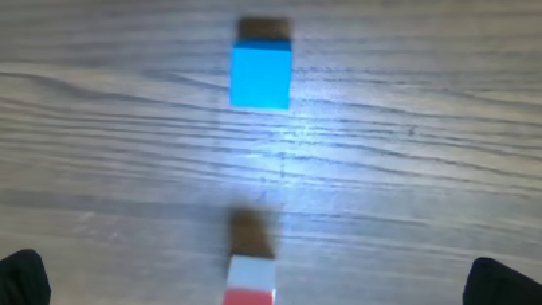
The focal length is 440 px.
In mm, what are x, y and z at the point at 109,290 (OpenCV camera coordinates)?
(-104, 89, 278)

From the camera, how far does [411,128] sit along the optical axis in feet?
0.757

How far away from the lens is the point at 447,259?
258 millimetres

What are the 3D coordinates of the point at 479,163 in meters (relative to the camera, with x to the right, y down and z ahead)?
(0.110, 0.006, 0.236)

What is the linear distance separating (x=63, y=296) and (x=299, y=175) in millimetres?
176

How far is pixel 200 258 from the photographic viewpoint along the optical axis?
266 millimetres

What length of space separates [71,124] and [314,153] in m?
0.135

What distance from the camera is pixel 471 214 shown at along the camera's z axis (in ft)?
0.810

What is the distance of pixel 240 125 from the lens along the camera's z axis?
234 millimetres

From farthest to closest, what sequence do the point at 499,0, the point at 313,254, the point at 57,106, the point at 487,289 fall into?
the point at 313,254 > the point at 57,106 > the point at 499,0 > the point at 487,289

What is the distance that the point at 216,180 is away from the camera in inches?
9.70

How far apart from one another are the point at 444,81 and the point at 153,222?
17.8 cm

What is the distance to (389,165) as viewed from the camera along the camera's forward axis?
0.239m

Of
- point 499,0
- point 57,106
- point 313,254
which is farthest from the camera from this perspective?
point 313,254

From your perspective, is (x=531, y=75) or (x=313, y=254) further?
(x=313, y=254)

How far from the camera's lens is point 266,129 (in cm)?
23.4

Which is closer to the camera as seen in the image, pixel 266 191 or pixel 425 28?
pixel 425 28

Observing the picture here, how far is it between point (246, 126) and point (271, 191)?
40 millimetres

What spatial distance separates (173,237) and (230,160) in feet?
0.202

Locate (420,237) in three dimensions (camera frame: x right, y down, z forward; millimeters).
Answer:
(85, 48, 253)

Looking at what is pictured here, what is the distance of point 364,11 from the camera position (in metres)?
0.211

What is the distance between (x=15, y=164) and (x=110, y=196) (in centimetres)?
5.8

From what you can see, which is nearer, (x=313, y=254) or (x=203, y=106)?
(x=203, y=106)
